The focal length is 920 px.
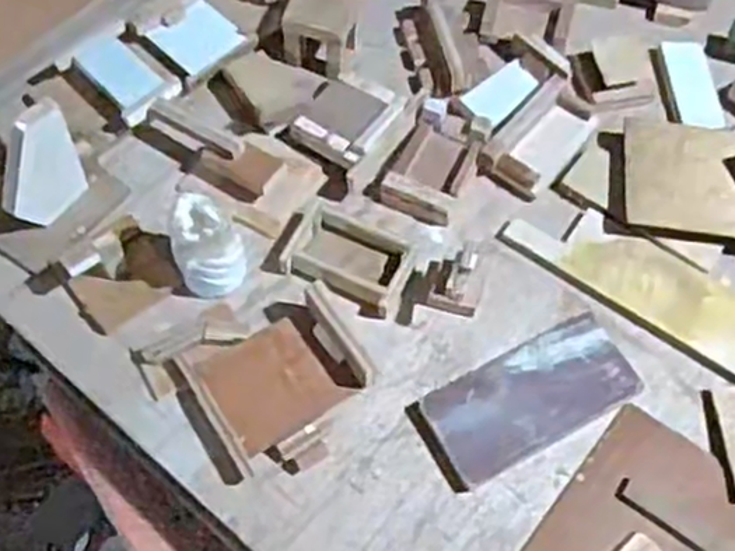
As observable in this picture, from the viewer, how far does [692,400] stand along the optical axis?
33.61 inches

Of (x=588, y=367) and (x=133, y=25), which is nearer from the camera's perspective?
(x=588, y=367)

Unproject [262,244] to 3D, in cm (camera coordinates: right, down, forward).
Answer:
(-10.6, -3.2, 93.1)

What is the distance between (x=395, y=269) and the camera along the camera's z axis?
906 mm

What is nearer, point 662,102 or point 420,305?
point 420,305

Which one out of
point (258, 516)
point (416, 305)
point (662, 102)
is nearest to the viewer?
point (258, 516)

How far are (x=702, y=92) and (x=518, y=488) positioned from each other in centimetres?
50.9

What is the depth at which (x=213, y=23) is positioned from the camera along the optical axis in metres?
1.038

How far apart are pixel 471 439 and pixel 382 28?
0.506 meters

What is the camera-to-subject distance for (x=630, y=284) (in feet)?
2.977

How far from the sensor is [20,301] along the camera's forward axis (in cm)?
90.5

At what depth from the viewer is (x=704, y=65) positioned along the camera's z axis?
1046 millimetres

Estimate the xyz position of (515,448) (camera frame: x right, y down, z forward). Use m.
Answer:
(0.135, 0.157, 0.830)

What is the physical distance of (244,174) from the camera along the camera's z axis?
0.948 meters

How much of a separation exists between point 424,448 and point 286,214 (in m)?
0.281

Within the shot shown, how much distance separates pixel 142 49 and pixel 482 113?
376mm

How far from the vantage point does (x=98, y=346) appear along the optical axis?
87.7 cm

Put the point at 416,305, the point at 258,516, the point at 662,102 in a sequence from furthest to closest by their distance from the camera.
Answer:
the point at 662,102 → the point at 416,305 → the point at 258,516

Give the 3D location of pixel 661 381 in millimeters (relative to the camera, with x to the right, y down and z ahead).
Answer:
(280, 101, 867)

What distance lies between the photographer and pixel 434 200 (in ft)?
3.072

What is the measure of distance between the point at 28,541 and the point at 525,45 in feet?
3.717

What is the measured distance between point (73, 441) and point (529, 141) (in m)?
0.558
